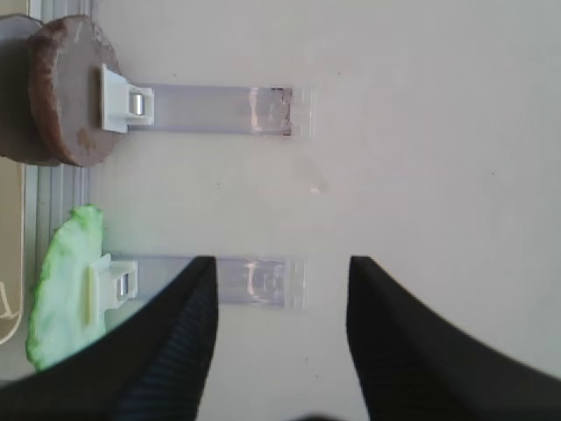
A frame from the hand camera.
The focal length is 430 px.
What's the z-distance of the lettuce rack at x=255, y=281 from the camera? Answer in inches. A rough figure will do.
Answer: 13
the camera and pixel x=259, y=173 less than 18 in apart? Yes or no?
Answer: Yes.
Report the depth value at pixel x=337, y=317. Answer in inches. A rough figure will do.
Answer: 13
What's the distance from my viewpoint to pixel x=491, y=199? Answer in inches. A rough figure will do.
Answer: 12
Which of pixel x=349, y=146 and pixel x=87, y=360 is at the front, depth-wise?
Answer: pixel x=87, y=360
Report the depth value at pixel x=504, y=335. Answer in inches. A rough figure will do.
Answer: 12
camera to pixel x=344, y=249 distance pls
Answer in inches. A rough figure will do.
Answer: 12
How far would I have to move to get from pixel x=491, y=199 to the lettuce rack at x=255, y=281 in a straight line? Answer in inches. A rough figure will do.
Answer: 7
